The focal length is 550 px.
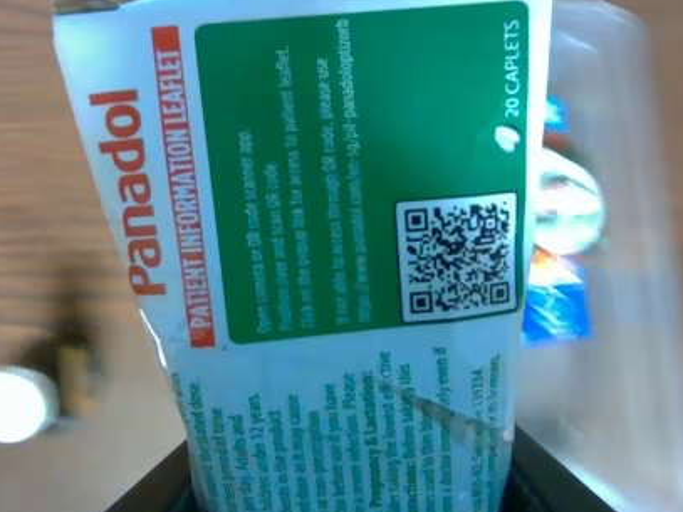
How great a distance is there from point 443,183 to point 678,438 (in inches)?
18.60

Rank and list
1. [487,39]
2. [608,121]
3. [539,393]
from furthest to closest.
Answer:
[608,121] → [539,393] → [487,39]

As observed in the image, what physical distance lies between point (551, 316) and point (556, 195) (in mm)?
103

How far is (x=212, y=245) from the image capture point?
0.060m

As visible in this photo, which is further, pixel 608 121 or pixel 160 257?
pixel 608 121

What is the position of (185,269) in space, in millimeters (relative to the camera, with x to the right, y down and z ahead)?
(-17, 1, 61)

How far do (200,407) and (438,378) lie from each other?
2.9 cm

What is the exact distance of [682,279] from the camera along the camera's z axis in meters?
0.437

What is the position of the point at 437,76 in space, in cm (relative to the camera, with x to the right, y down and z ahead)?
(1.0, -1.8, 5.5)

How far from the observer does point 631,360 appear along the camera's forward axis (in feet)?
1.391

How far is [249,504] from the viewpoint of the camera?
0.226ft

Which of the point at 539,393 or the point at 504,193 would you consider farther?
the point at 539,393

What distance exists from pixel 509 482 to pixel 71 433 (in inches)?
13.86

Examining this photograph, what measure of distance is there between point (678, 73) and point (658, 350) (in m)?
0.232

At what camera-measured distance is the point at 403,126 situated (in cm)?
5.6

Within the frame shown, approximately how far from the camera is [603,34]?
44.1cm

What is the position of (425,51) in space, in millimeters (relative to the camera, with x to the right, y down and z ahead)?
(8, -21, 54)

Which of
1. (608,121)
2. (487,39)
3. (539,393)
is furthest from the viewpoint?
(608,121)

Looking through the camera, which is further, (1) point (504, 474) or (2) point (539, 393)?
(2) point (539, 393)

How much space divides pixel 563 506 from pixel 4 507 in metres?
0.389

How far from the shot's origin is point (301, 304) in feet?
0.203

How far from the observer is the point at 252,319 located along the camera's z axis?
0.062 m

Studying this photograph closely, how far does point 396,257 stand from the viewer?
61 mm
